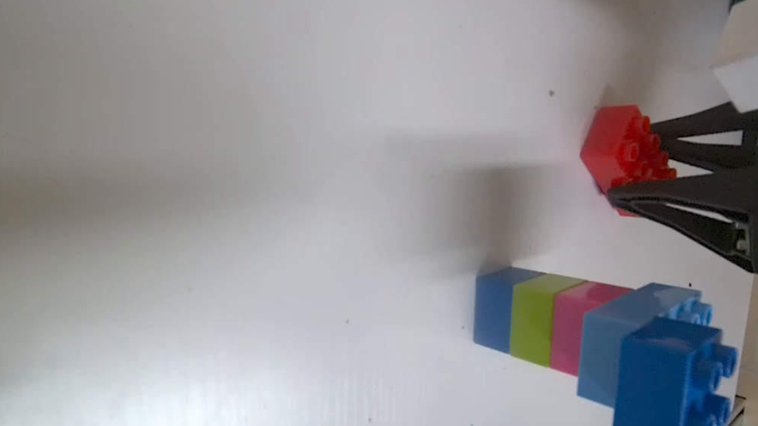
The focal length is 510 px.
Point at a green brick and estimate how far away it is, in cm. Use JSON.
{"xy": [531, 343], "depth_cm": 22.2}
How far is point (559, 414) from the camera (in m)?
0.316
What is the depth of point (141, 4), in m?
0.130
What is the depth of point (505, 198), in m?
0.244
